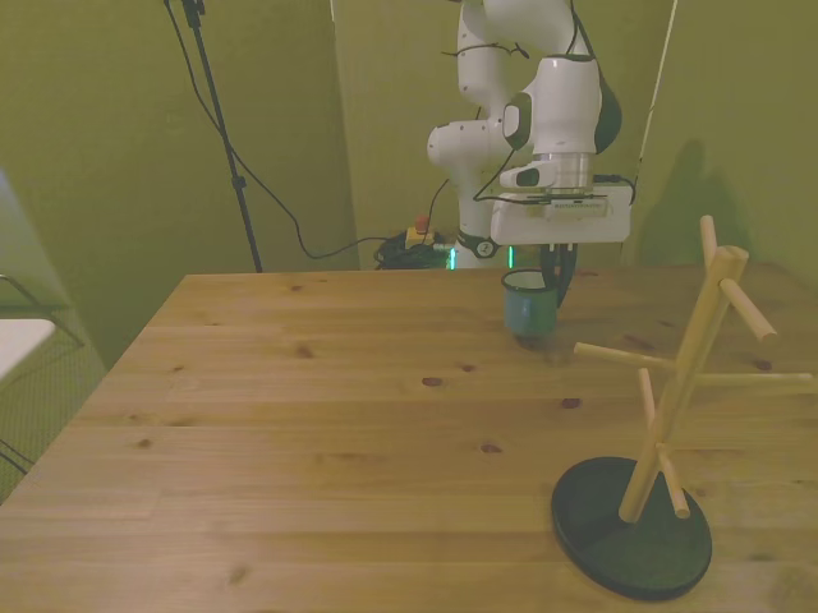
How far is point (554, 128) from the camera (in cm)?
67.1
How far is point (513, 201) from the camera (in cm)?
70.5
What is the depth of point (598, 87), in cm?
66.3
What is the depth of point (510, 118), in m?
0.75
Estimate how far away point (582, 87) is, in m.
0.65
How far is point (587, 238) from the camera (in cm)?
72.6
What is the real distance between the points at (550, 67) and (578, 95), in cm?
5.4
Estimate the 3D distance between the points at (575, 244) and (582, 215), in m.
0.04
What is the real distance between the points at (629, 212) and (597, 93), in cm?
17.0
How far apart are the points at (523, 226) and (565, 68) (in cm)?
20.9
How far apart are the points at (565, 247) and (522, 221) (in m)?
0.08
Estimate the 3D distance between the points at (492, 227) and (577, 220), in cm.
12.0
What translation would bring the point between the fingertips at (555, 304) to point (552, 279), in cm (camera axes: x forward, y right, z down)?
-2.2, -1.0, -3.8
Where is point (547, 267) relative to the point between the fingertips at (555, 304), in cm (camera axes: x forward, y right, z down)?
-2.7, -1.9, -5.5
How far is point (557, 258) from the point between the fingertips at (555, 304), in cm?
7.4
